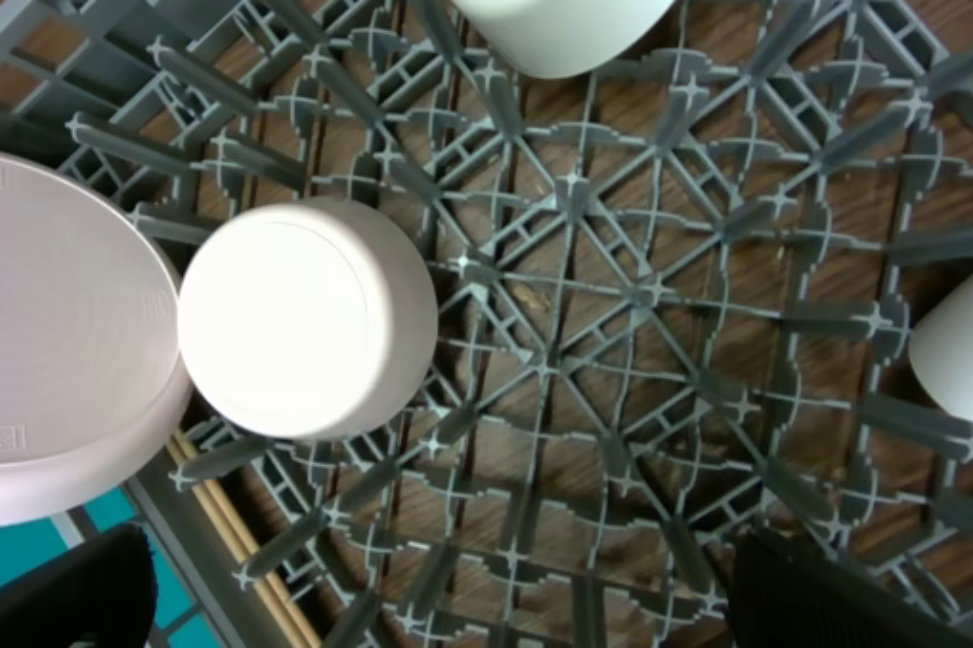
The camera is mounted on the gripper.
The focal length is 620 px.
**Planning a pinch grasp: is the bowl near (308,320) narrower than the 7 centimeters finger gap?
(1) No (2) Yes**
1

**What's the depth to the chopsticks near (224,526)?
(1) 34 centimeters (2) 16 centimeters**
1

